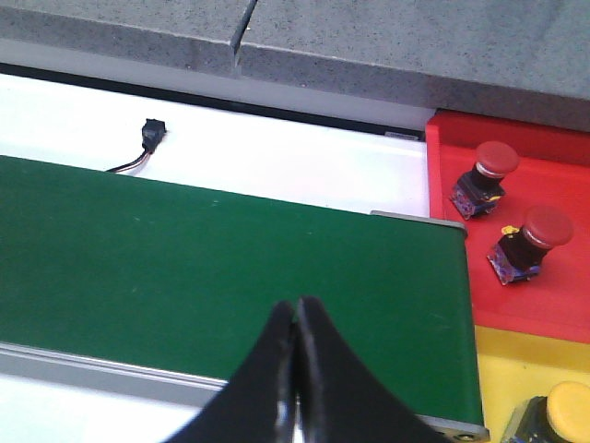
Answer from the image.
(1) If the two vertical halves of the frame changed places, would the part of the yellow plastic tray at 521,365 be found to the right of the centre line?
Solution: No
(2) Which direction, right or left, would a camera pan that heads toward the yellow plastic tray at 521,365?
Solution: Right
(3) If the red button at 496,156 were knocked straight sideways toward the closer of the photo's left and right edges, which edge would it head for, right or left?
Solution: Right
